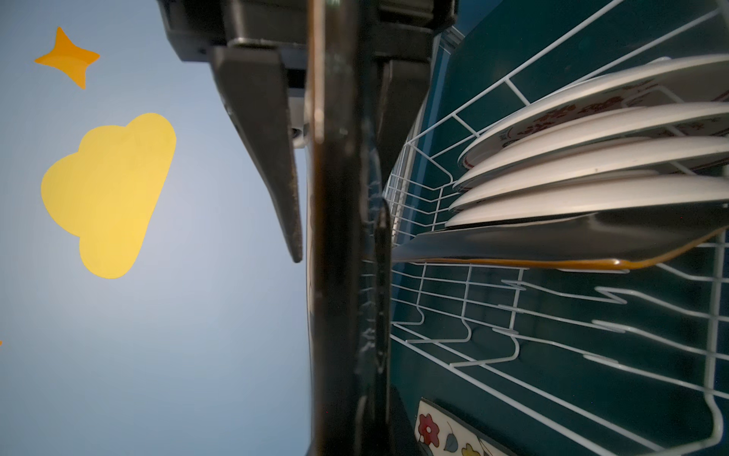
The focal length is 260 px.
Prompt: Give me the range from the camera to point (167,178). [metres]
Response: 0.415 metres

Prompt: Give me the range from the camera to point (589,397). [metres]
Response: 0.246 metres

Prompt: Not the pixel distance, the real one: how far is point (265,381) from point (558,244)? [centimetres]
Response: 48.7 centimetres

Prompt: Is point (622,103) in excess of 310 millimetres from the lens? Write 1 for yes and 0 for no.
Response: 0

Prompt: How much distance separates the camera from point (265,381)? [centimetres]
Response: 46.5 centimetres

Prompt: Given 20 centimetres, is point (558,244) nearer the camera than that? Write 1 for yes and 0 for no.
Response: 1

